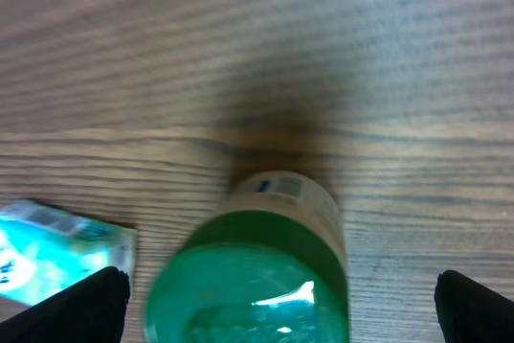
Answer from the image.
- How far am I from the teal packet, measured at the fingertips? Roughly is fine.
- roughly 14 centimeters
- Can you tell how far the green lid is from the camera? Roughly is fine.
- roughly 8 centimeters
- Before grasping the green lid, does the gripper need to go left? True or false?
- true
